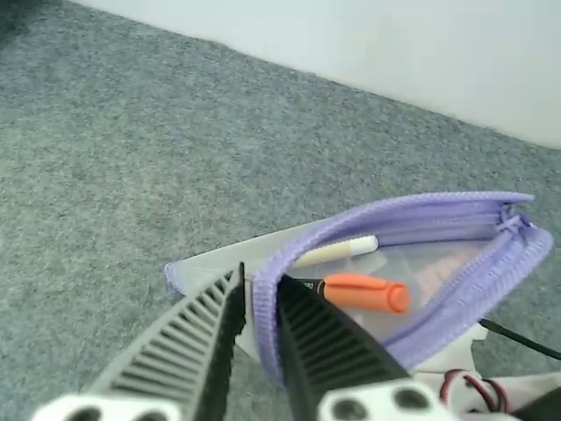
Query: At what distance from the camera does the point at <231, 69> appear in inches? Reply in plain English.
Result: The camera is 16.2 inches from the point at <231, 69>.
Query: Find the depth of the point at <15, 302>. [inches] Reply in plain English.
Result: Roughly 10.6 inches.
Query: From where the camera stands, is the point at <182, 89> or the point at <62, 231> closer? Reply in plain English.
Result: The point at <62, 231> is the nearer one.
